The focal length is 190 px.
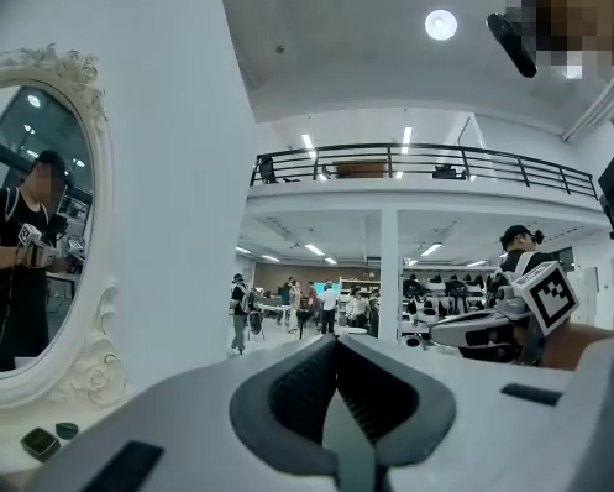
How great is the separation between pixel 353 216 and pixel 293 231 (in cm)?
205.8

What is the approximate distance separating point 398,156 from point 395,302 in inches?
104.14

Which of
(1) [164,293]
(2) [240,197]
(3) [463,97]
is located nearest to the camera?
(1) [164,293]

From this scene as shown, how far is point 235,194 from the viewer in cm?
86.4

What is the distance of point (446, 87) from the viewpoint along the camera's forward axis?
2.347 metres

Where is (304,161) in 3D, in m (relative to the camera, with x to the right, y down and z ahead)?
(-0.073, -1.667, 3.483)

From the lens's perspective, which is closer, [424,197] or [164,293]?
[164,293]

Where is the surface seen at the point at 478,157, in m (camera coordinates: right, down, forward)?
(3.101, -1.653, 2.370)

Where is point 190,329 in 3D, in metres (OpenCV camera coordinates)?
(-0.437, 0.307, 0.616)

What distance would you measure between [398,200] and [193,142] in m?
2.555

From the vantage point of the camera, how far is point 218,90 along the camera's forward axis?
62.7cm

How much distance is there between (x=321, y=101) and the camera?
3423 millimetres

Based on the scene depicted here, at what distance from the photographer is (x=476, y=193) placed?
2.026 metres

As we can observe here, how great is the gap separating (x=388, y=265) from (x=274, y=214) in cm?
208.9

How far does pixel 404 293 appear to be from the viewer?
7.525 feet

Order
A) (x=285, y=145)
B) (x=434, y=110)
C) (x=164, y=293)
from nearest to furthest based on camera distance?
(x=164, y=293) < (x=434, y=110) < (x=285, y=145)

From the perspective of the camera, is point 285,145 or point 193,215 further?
point 285,145

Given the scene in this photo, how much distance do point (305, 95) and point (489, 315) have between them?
483.3 centimetres

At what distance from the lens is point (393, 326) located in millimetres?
2121

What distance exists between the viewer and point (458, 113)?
3.090 metres

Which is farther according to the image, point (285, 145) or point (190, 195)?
point (285, 145)

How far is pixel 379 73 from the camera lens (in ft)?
9.199

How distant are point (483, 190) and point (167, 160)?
11.176 ft
